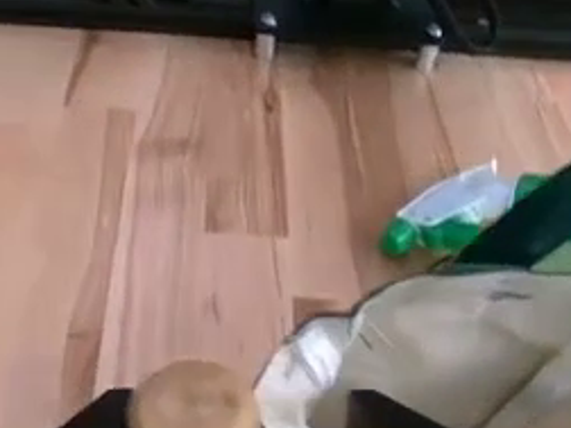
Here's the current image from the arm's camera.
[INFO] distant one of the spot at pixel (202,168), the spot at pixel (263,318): The spot at pixel (202,168)
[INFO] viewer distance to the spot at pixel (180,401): 93 millimetres
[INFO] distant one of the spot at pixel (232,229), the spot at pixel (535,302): The spot at pixel (232,229)
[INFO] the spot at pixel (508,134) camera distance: 476 millimetres
